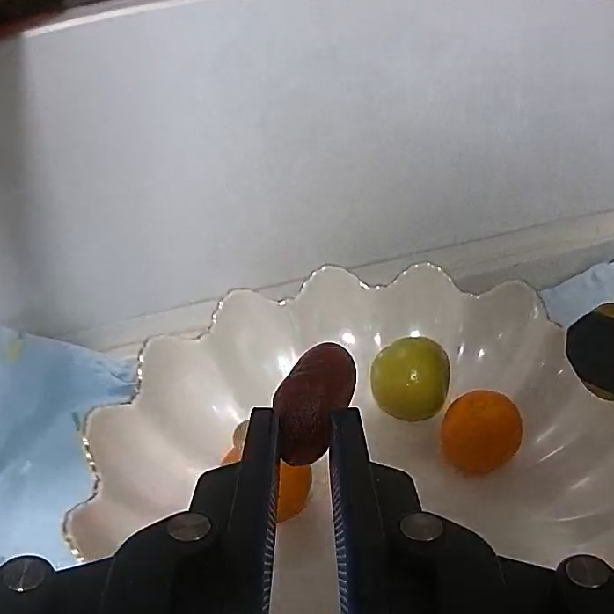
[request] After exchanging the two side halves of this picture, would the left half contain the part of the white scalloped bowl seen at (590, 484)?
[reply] yes
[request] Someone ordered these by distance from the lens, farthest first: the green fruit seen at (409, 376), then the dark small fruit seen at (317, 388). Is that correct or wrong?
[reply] correct
